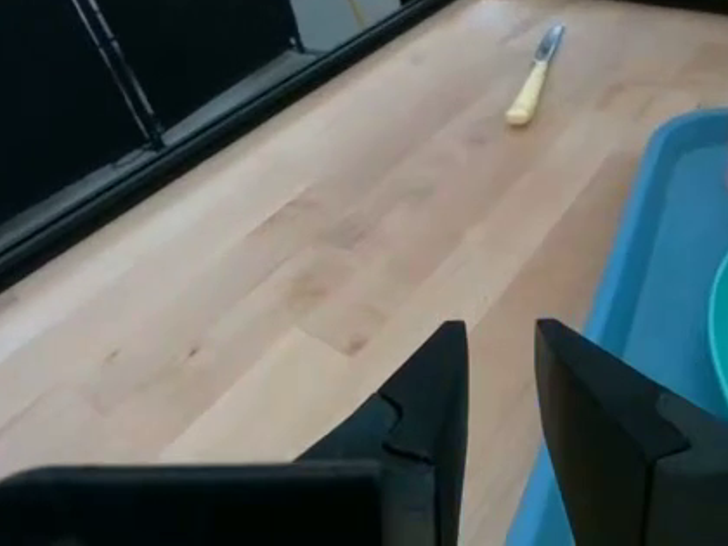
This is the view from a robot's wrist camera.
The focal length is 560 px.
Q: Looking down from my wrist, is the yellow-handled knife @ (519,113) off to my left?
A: no
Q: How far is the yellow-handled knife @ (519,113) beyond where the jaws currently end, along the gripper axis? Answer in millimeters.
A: 381 mm
